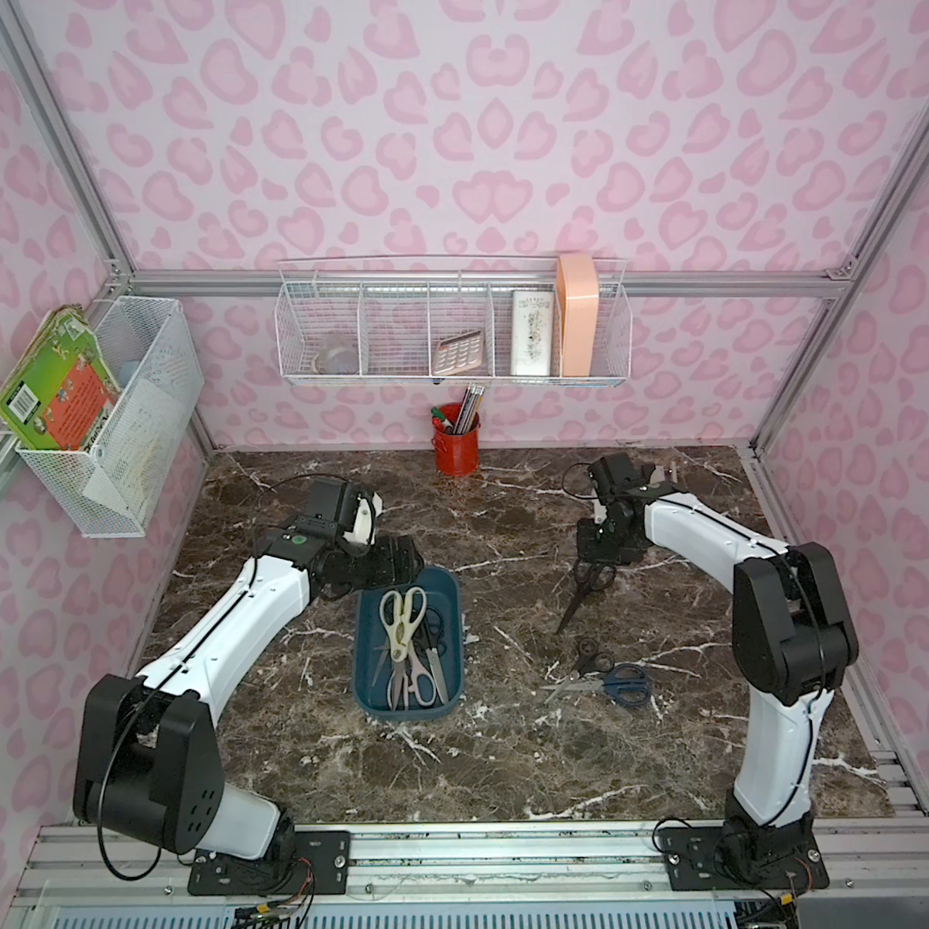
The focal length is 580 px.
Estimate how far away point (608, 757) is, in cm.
83.7
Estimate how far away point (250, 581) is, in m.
0.562
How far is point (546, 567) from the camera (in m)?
1.044
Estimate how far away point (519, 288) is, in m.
0.967
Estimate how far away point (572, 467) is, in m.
1.205
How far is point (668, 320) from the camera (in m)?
1.048
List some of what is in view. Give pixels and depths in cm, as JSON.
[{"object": "white card pack", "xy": [532, 312], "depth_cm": 93.4}, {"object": "clear tape roll", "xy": [333, 361], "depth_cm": 94.5}, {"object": "small pink calculator", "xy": [457, 354], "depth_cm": 96.1}, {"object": "blue handled scissors", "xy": [594, 672], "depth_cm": 91.6}, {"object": "pens in cup", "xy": [471, 406], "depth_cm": 113.9}, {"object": "red pen cup", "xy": [454, 455], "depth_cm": 117.4}]
